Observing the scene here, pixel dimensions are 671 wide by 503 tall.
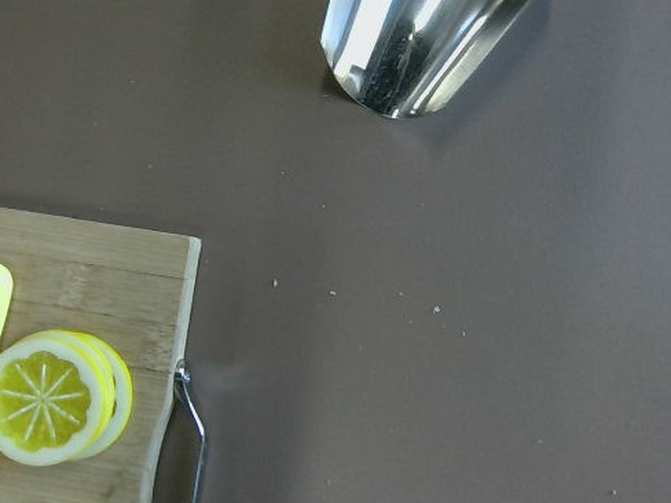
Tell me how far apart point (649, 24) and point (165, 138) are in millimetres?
252

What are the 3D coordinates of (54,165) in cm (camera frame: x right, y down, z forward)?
(-14.4, -4.4, 33.0)

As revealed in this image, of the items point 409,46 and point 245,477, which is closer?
point 409,46

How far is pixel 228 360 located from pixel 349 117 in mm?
137

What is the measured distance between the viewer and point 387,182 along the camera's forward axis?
1.046 feet

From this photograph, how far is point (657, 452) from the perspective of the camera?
30.9 cm

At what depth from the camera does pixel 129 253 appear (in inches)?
12.19

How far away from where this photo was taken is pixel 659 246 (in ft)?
1.016

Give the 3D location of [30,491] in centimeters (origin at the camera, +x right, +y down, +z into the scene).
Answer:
(-14.4, 11.3, 31.0)

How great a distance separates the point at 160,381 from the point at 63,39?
0.599ft

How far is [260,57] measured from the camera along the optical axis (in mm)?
323

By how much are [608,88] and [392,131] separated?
4.35 inches

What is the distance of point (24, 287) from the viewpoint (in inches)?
12.28

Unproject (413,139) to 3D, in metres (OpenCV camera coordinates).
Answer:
(0.039, -0.057, 0.318)

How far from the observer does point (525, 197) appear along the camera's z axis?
0.314 m

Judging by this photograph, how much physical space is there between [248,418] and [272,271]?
74 millimetres

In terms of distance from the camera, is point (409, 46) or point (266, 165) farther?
point (266, 165)

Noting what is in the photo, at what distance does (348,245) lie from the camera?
320mm

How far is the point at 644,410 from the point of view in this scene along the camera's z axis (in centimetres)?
31.0

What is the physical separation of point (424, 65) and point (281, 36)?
0.252 ft
